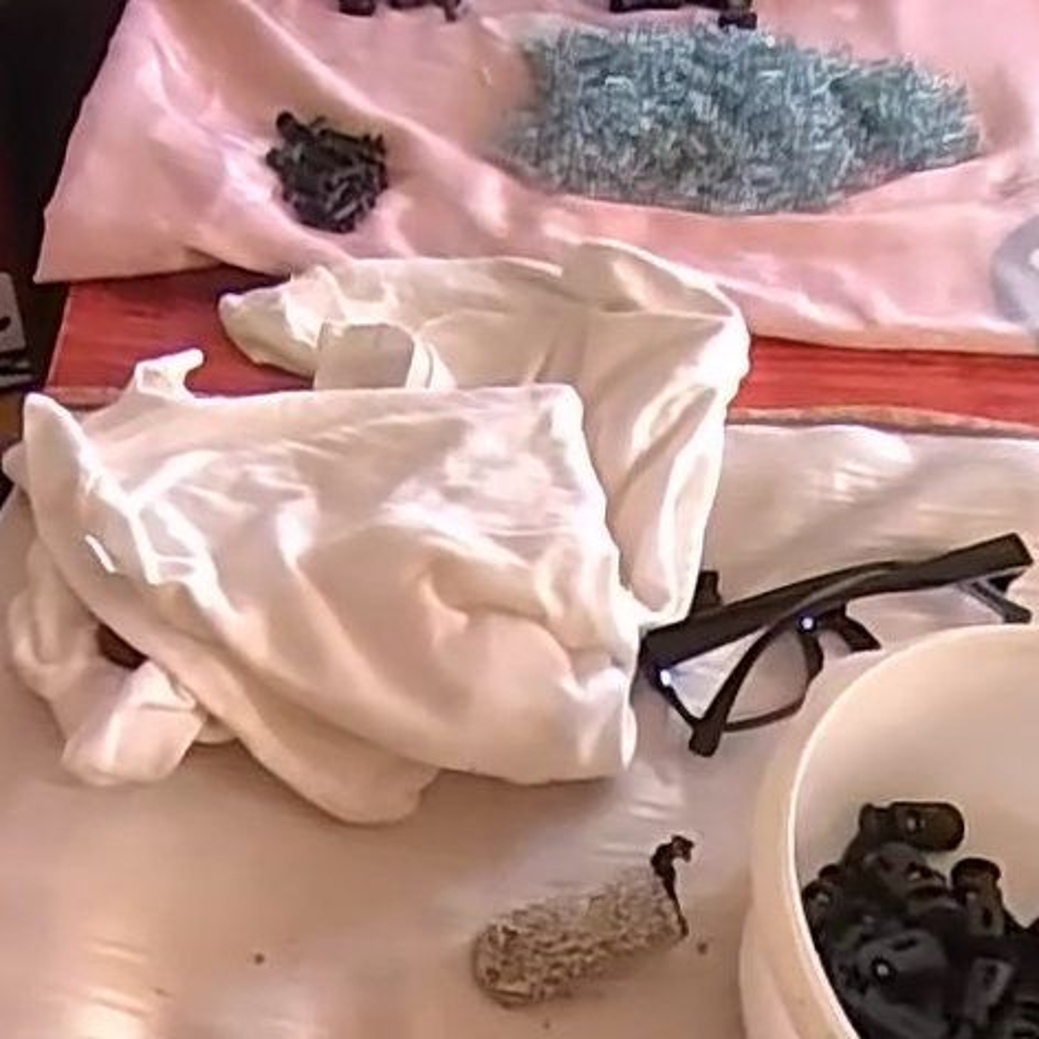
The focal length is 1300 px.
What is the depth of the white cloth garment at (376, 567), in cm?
44.9
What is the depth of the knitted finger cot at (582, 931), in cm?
34.3
